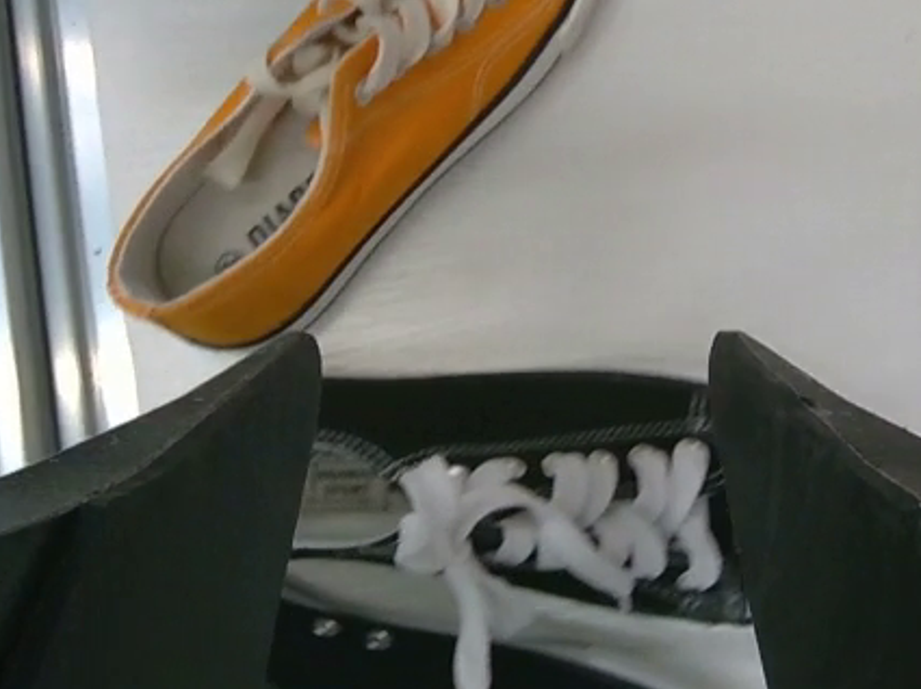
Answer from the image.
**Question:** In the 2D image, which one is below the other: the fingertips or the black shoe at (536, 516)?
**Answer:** The black shoe at (536, 516)

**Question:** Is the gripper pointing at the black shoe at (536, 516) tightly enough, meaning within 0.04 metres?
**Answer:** No

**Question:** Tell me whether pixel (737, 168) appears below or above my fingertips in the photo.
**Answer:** Above

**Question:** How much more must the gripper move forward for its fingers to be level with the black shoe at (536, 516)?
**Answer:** 1.3 centimetres

